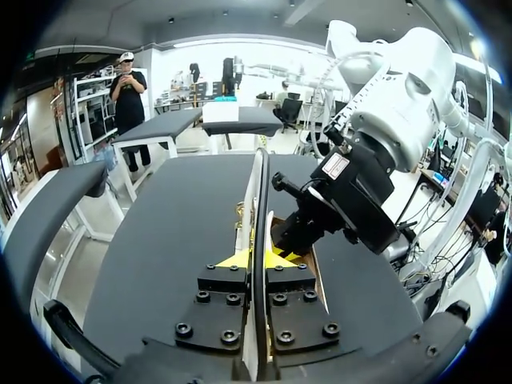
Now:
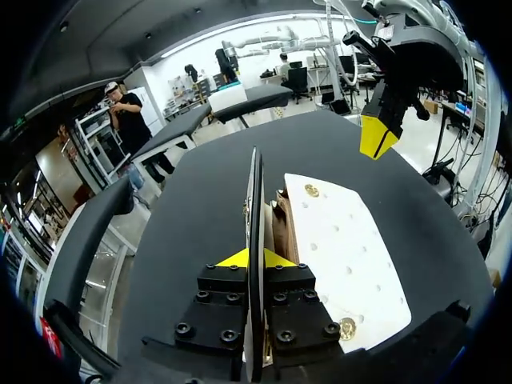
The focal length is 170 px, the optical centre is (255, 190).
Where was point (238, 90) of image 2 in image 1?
[232, 106]
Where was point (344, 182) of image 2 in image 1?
hidden
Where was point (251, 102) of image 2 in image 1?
[241, 123]
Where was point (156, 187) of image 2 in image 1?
[127, 175]
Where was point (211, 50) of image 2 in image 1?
[221, 56]
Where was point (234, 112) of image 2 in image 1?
[222, 128]
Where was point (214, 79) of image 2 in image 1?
[213, 85]
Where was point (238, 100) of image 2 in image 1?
[230, 118]
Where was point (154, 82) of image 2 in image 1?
[158, 68]
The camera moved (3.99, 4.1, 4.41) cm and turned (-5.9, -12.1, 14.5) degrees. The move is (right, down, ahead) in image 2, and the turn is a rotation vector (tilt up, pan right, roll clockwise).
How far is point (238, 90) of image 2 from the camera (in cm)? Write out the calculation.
Same point in image 1: (232, 106)
Lens distortion: too large to triangulate
Depth by eye ≈ 134.8 cm
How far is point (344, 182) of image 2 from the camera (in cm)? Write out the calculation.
Same point in image 1: hidden, so can't triangulate
Depth by eye ≈ 31.2 cm
